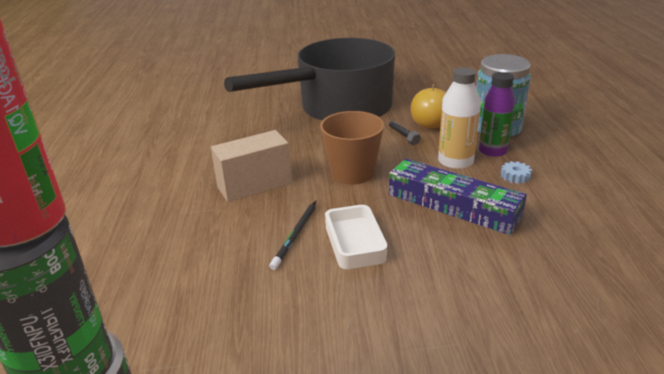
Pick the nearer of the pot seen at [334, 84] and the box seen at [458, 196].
box

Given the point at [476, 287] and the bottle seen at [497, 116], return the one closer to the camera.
point at [476, 287]

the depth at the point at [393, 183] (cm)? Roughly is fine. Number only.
76

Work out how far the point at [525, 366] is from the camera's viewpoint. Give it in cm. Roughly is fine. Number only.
53

